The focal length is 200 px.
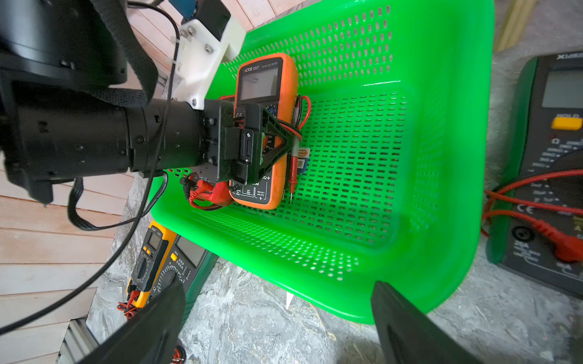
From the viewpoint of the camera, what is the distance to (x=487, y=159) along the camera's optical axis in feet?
0.617

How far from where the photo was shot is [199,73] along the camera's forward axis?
0.171m

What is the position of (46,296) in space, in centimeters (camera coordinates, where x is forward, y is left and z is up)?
(51.8, 59.3, -28.1)

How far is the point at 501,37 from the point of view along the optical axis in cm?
19.6

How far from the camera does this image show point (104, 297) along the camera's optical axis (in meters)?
0.496

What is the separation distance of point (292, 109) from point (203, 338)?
33.3 centimetres

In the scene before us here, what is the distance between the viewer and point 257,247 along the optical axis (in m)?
0.193

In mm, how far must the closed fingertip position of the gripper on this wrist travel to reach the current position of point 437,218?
104

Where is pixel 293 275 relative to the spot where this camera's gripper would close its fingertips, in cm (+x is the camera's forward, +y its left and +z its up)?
(6.1, -1.0, -1.8)

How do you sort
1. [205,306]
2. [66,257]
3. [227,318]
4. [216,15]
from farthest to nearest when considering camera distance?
[66,257] > [205,306] > [227,318] > [216,15]

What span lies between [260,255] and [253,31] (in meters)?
0.271

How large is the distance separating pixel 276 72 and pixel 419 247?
0.219 metres

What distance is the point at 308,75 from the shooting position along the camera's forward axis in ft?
0.946

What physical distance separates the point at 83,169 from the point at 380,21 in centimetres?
27.8

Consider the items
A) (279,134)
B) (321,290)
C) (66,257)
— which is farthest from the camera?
(66,257)

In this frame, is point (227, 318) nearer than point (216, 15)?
No

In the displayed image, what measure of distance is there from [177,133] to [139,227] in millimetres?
456

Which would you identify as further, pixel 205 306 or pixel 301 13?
pixel 205 306

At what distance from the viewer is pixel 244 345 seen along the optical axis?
26.6cm

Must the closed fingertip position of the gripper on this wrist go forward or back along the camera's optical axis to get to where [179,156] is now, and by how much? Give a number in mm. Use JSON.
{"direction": "forward", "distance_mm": 71}

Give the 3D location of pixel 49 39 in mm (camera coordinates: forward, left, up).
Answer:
(100, 114, 65)

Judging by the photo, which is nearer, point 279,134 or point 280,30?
point 279,134

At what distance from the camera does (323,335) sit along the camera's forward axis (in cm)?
22.0

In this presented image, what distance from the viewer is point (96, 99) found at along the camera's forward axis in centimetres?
12.5

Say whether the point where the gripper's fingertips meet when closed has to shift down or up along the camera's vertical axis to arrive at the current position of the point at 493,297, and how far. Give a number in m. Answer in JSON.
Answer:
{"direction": "down", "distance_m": 0.038}

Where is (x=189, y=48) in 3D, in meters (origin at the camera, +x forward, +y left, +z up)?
(0.170, 0.075, 0.102)

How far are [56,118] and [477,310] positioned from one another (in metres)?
0.318
